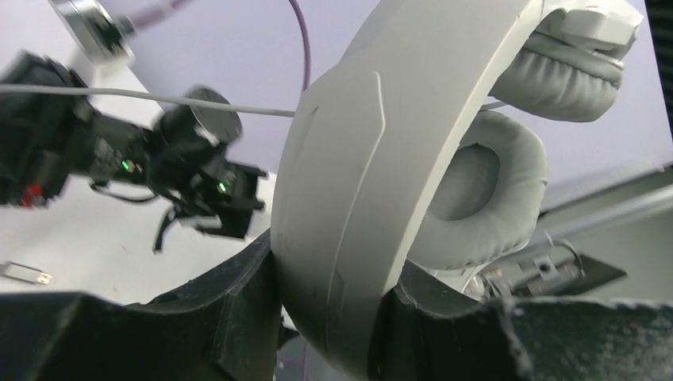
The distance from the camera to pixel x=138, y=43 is 74.0cm.
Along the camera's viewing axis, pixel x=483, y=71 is 7.7cm out.
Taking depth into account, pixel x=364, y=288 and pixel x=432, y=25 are 6.8cm apart.
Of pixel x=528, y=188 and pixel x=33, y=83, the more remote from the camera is pixel x=33, y=83.
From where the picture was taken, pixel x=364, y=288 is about 8.9cm away.
